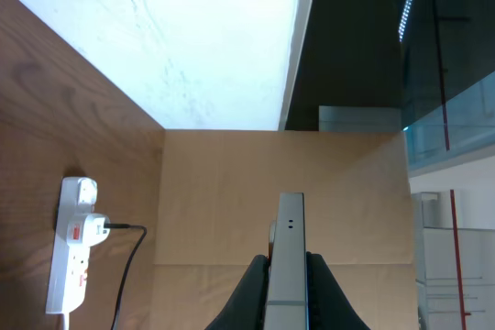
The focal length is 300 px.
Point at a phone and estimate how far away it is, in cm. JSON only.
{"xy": [289, 240], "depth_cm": 8.8}
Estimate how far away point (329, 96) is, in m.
0.749
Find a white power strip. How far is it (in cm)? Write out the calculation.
Position in the image: (75, 243)
Endpoints: (71, 311), (89, 178)
Span in pixels = sqrt((89 - 71)^2 + (311 - 178)^2) = 134 px
Real span ≈ 20.8 cm
Distance = focal length * real span / span in pixels = 300 * 20.8 / 134 = 46.6 cm
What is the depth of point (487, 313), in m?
2.655
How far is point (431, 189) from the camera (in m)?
2.755
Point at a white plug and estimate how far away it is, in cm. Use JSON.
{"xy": [93, 225], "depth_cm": 45.2}
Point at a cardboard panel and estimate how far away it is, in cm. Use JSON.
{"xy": [223, 183], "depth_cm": 91.0}
